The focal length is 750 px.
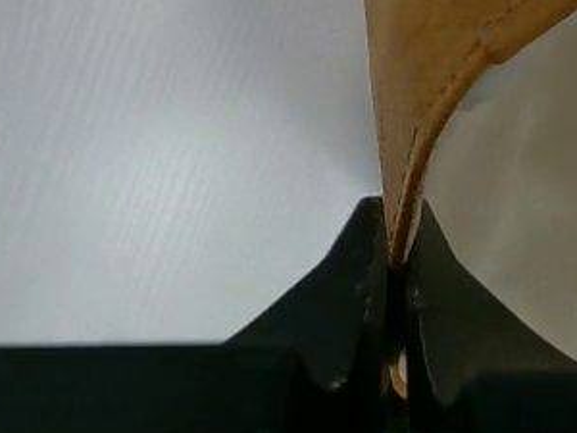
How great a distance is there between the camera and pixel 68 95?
0.347 metres

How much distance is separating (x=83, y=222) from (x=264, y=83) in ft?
0.352

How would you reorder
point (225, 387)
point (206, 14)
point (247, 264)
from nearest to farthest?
point (225, 387) → point (206, 14) → point (247, 264)

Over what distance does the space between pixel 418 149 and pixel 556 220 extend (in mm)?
142

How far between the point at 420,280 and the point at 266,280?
0.288m

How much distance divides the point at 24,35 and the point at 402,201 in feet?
0.918

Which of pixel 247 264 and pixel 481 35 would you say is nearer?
pixel 481 35

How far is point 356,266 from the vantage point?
10.8 centimetres

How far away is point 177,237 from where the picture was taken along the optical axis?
1.233 feet

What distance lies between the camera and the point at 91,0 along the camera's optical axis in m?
0.332

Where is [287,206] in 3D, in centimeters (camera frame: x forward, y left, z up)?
(37.3, 0.0, 0.5)

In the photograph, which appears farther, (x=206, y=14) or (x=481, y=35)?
(x=206, y=14)

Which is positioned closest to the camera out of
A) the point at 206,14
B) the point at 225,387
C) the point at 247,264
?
the point at 225,387

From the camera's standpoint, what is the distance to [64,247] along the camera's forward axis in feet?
1.229

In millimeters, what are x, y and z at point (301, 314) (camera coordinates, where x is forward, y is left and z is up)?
(91, -2, -11)

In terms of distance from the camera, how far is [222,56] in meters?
0.344

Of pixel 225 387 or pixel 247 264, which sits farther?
pixel 247 264

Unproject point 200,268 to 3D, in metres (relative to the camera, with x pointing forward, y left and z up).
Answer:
(0.383, 0.041, -0.024)

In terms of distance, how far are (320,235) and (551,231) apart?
175 millimetres

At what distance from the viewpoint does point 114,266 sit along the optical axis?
1.246ft

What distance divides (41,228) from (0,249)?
2.1cm

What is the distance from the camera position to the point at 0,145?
0.355 meters

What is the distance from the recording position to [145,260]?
379 millimetres
